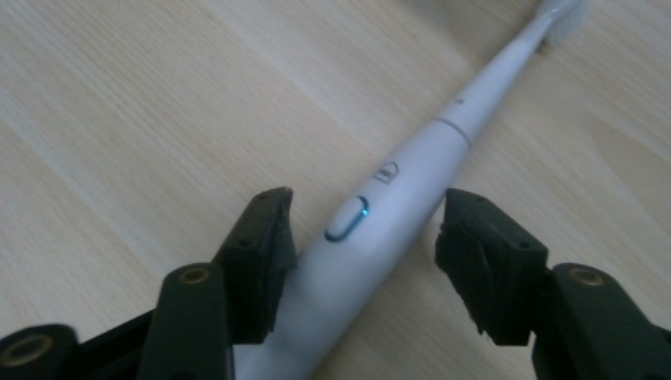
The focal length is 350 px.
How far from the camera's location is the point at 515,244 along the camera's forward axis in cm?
6.7

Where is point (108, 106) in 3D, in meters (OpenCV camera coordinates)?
(-0.085, -0.031, 0.128)

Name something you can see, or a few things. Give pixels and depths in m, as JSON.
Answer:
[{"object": "white electric toothbrush", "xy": [396, 197], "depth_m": 0.110}]

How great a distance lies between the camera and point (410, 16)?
0.14 m

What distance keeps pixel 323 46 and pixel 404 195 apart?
0.07m

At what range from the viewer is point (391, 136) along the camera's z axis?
12.8 centimetres

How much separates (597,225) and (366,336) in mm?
93

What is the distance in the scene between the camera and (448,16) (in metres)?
0.14

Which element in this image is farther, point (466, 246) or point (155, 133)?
point (155, 133)

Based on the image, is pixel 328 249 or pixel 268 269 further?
pixel 328 249

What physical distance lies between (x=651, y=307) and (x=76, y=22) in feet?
0.78

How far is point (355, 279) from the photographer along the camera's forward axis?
0.342 feet

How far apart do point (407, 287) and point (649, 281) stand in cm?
8.7

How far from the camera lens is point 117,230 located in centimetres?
12.1

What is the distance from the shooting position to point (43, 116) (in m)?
0.13

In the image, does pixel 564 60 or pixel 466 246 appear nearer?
pixel 466 246

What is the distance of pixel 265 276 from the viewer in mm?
68

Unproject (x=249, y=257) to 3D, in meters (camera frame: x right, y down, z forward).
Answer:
(-0.016, 0.013, 0.065)
